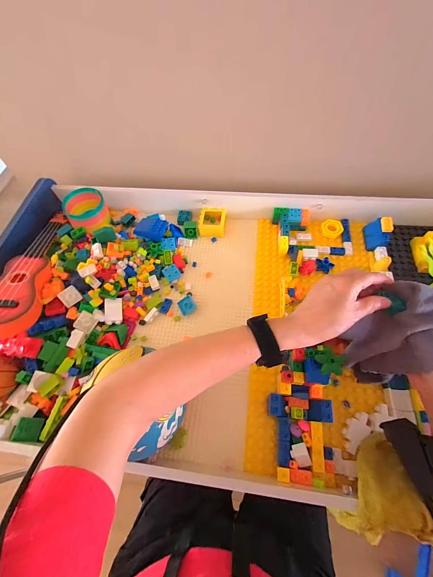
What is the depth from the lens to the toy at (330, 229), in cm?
57.4
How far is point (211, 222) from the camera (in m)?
0.58
